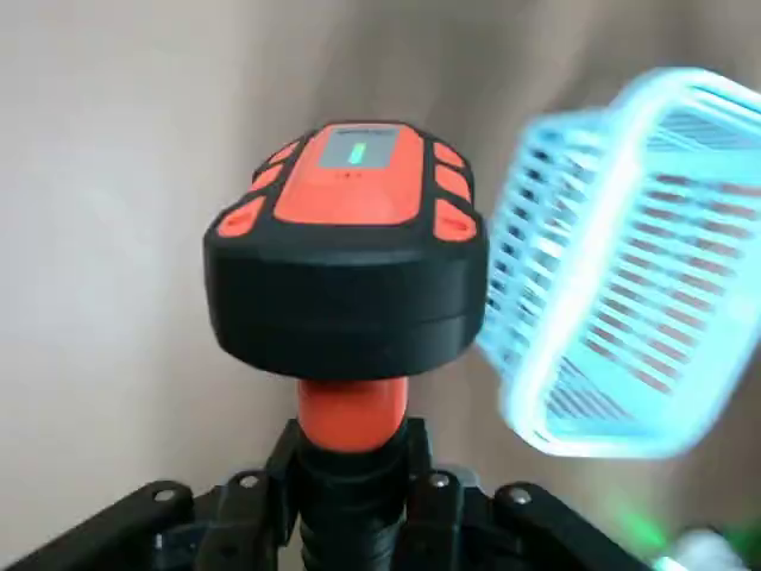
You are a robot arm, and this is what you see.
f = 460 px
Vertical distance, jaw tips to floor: 0.330 m
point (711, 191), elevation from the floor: 0.102 m
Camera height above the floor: 0.455 m
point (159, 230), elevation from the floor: 0.000 m
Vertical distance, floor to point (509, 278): 0.077 m
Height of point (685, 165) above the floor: 0.072 m
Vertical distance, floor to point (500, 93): 0.000 m
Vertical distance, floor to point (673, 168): 0.059 m
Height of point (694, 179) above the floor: 0.080 m
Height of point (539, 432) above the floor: 0.183 m
